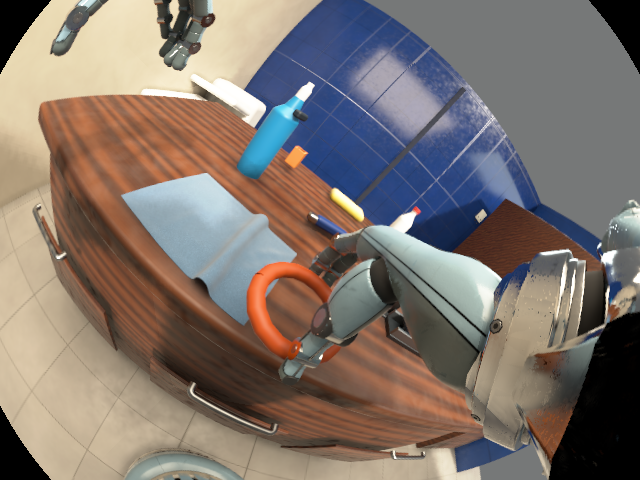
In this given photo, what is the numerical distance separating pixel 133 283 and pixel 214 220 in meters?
0.19

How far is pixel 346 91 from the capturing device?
1.96 meters

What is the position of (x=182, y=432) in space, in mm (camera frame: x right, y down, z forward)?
(-544, 761, 488)

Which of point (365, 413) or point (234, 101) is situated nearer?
point (365, 413)

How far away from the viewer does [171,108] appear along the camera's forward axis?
18.41 inches

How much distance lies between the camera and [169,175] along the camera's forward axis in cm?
30.1

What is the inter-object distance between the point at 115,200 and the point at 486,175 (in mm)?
3094

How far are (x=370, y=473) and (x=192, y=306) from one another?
1.50 m

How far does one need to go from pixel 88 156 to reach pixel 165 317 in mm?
301

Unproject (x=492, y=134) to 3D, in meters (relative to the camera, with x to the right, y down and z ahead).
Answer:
(2.094, -1.281, 1.826)

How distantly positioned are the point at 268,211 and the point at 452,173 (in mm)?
2505

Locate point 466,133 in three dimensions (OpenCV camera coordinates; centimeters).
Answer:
(170.4, -123.9, 191.0)

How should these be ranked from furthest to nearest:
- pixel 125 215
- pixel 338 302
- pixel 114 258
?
pixel 114 258 → pixel 125 215 → pixel 338 302

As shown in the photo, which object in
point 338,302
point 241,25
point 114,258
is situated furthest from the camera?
point 241,25

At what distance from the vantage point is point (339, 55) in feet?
5.79

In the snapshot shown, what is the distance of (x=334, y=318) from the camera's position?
4.53 inches

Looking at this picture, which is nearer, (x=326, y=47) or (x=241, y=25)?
(x=241, y=25)

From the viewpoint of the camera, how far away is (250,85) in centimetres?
202.7

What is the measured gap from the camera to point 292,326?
27.4 centimetres

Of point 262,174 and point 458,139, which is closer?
point 262,174

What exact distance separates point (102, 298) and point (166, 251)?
42.9 centimetres

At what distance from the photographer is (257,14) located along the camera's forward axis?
3.623ft

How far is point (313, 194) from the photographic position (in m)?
0.71
